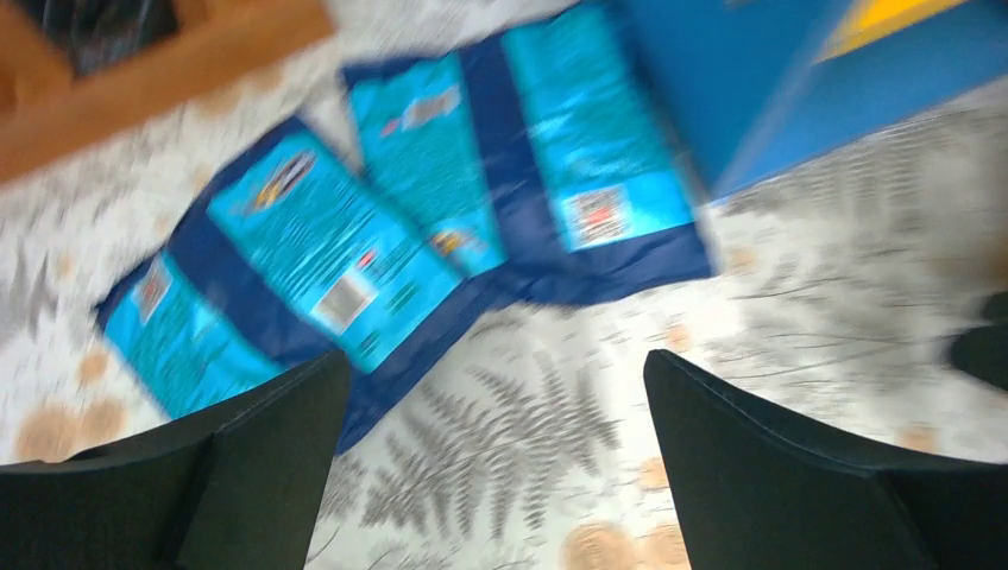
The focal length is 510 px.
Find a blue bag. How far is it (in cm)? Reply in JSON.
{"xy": [520, 157], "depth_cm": 28.8}
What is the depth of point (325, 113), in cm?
36.2
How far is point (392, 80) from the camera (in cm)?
32.8
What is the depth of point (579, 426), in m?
0.295
